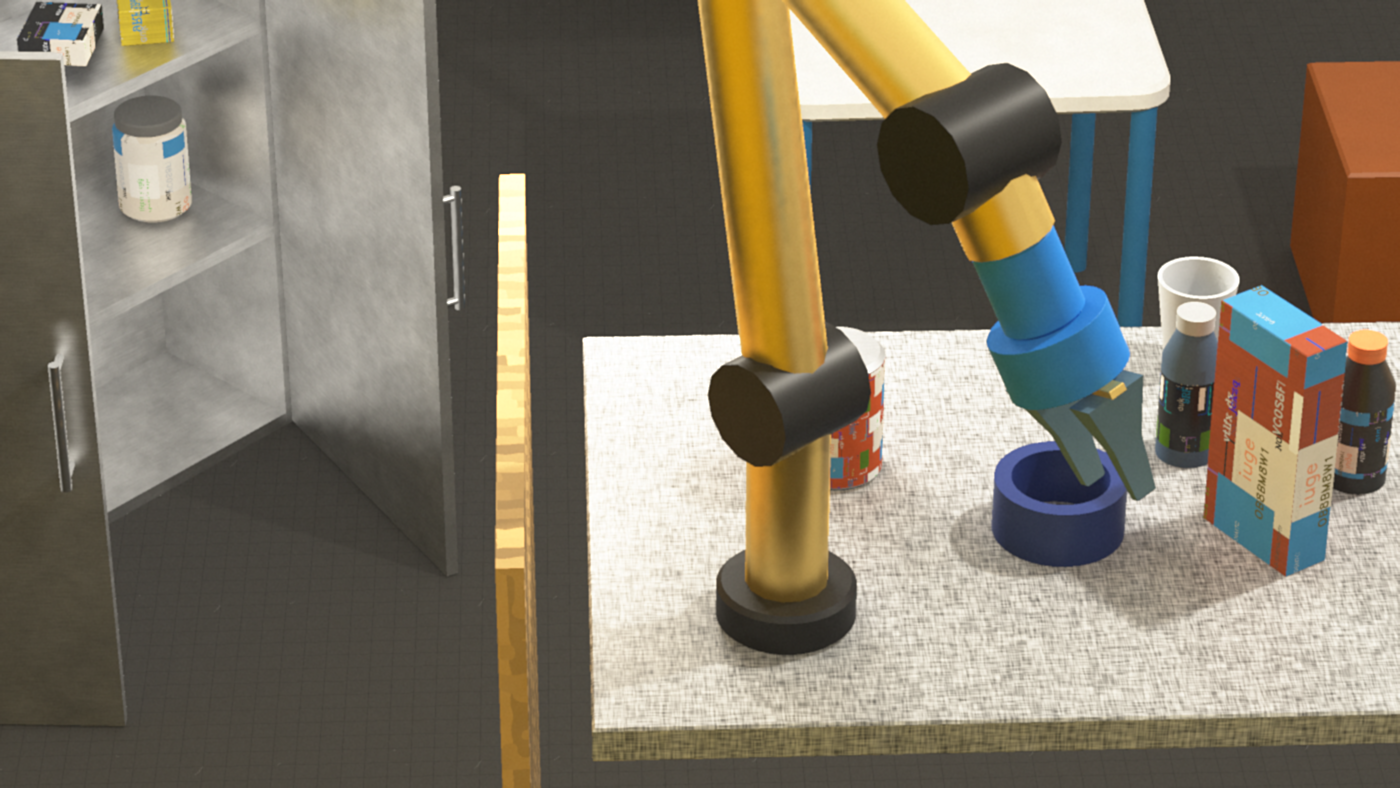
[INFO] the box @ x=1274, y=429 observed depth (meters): 2.94
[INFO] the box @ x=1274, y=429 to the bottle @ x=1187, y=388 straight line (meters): 0.14
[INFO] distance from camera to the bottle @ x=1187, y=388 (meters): 3.07
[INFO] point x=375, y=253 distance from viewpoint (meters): 4.23
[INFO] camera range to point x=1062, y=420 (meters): 2.62
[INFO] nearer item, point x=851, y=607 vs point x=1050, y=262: point x=1050, y=262
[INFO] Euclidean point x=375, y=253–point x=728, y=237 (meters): 1.49
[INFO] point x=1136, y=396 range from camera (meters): 2.55
